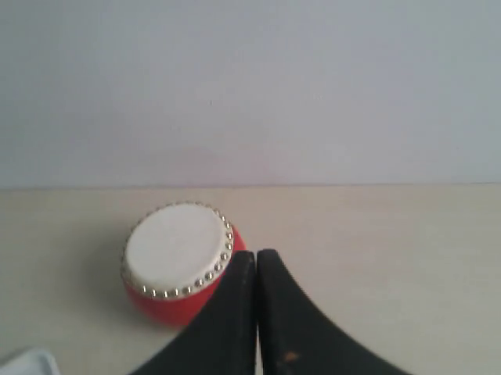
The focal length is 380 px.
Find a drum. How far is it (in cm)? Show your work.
Pixel: (180, 249)
Edges: (139, 308), (211, 207)
Span in pixels = sqrt((211 - 139)^2 + (308 - 207)^2) = 124 px
Real span ≈ 12.7 cm
Depth = focal length * real span / span in pixels = 380 * 12.7 / 124 = 38.9 cm
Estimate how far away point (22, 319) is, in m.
0.482
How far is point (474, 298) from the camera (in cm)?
42.6
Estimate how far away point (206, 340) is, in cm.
7.2
